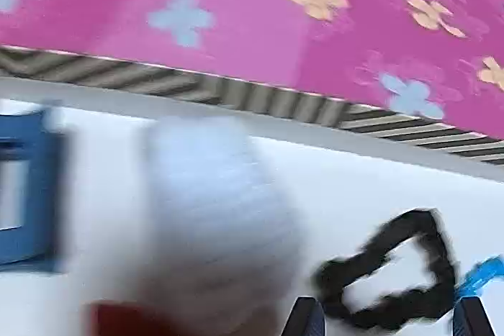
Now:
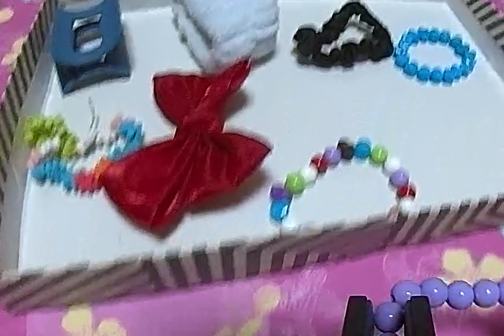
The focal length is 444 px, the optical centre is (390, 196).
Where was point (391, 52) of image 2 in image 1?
[450, 303]
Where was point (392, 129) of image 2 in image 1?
out of view
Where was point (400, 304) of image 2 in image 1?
out of view
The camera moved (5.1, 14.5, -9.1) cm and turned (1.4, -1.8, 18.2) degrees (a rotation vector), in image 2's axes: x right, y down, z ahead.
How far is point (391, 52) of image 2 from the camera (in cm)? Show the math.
In image 1: (450, 303)
Lens distortion: too large to triangulate
Estimated depth ≈ 29.4 cm
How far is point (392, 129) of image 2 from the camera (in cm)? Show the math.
In image 1: out of view, so can't triangulate
Estimated depth ≈ 25.8 cm
